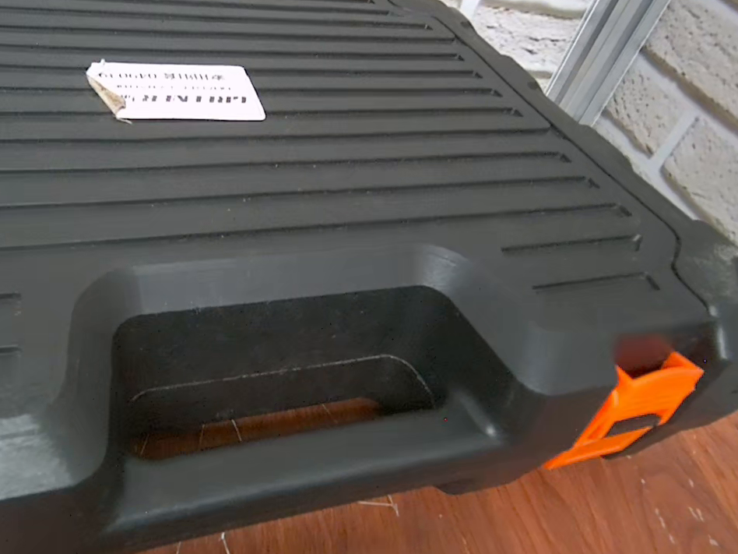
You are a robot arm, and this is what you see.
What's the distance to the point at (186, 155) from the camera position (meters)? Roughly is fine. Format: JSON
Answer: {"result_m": 0.17}
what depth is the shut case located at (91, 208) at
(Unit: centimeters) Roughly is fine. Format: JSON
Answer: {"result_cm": 14}
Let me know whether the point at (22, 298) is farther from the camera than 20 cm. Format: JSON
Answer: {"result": false}
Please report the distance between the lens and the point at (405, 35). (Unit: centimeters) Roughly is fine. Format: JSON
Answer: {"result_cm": 29}
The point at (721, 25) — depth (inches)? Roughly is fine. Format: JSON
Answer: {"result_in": 16}
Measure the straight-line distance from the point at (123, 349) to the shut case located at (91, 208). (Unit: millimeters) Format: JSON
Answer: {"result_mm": 41}
